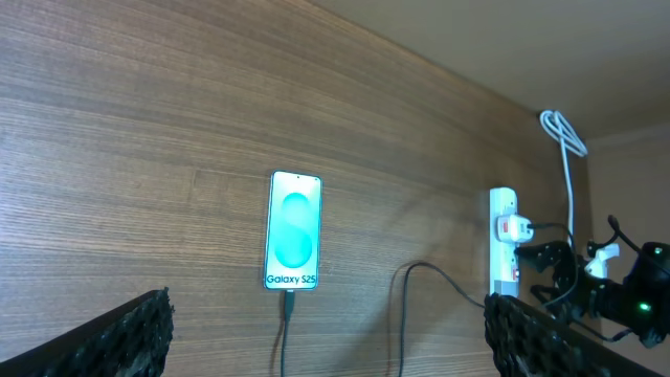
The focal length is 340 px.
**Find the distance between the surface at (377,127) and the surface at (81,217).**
0.398 metres

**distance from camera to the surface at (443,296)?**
0.557 metres

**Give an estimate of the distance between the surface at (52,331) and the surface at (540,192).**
0.859 metres

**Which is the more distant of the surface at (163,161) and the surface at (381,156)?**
The surface at (381,156)

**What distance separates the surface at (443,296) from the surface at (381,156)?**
0.253 metres

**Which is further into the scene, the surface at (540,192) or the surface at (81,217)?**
The surface at (540,192)

